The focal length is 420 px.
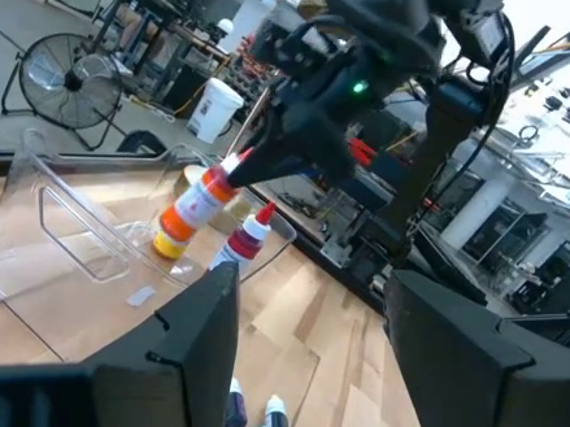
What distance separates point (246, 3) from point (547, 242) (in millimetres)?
3098

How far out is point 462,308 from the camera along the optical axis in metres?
0.080

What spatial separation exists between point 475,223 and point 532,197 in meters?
0.520

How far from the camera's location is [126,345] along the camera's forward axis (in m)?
0.062

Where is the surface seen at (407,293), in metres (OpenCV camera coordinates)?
(0.027, 0.018, 0.092)

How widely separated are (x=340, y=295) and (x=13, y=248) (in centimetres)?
44.5

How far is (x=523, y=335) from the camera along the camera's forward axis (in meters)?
0.070

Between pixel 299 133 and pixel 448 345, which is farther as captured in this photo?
pixel 299 133

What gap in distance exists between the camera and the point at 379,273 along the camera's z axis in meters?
0.724

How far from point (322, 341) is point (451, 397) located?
41.2 centimetres

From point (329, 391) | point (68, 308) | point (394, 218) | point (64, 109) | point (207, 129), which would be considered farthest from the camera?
point (207, 129)

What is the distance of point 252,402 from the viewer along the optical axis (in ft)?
1.053

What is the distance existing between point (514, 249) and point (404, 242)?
312.8cm

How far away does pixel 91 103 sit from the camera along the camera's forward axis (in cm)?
186.2

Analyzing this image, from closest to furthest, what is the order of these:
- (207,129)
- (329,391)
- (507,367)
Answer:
(507,367) → (329,391) → (207,129)

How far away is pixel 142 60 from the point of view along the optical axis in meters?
2.943

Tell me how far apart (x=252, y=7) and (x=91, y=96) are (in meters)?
2.100

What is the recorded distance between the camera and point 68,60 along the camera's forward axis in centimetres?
174.5

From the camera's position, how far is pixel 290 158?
35.3cm

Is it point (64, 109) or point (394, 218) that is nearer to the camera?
point (394, 218)

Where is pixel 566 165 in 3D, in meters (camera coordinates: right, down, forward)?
(2.395, -0.409, 3.574)

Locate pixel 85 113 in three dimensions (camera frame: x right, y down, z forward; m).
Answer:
(-0.899, -0.450, 1.863)

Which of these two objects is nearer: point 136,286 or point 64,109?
point 136,286
